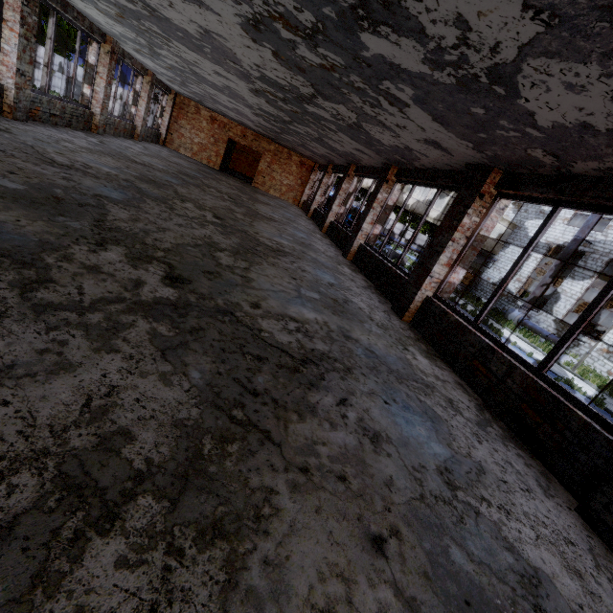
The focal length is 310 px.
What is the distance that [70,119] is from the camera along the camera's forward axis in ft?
33.4

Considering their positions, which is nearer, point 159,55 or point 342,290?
point 342,290

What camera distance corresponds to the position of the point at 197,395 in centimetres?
220

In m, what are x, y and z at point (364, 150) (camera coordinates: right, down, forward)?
(1.77, -4.75, 9.35)

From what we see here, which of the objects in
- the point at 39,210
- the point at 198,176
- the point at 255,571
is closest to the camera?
the point at 255,571

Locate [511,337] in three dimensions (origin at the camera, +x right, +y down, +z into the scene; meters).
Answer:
(12.48, 1.89, 18.62)

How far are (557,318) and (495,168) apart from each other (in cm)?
2306

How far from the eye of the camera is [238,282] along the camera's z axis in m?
4.44

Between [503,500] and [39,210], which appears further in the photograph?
[39,210]

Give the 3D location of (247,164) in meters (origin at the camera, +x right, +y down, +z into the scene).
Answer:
(-5.66, -13.67, 29.45)

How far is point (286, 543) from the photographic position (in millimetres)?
1566

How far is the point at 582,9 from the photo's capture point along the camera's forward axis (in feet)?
6.17

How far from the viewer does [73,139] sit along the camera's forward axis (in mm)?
8750

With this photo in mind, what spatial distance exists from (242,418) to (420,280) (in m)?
5.13

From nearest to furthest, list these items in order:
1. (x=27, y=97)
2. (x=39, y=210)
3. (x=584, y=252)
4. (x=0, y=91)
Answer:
(x=39, y=210), (x=0, y=91), (x=27, y=97), (x=584, y=252)

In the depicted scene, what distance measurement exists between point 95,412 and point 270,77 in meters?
7.11

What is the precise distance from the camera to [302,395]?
2.72 m

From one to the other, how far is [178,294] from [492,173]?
5.55m

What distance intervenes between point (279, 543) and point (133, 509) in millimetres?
724

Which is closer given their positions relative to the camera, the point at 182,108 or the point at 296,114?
the point at 296,114

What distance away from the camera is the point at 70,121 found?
10211mm

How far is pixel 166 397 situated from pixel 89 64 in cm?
1428

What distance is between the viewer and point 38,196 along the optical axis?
4121 mm
